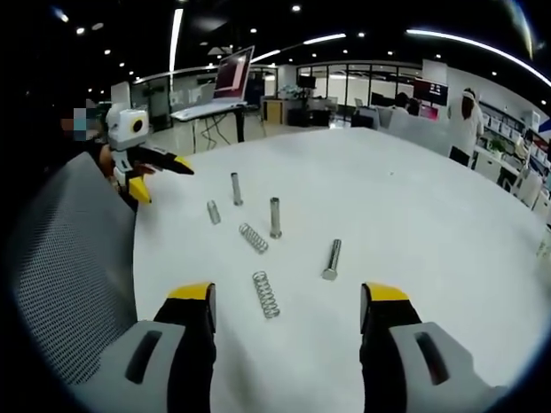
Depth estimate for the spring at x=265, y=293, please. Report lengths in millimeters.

191 millimeters from the camera.

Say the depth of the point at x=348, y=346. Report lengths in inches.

5.1 inches or so.

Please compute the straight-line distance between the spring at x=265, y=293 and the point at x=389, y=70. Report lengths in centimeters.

roughly 588.2 centimeters

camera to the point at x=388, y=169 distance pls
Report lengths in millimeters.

It's about 485 millimeters away.

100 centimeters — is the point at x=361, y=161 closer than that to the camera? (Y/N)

Y.

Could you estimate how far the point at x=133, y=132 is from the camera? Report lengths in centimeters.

About 23.7 centimeters.

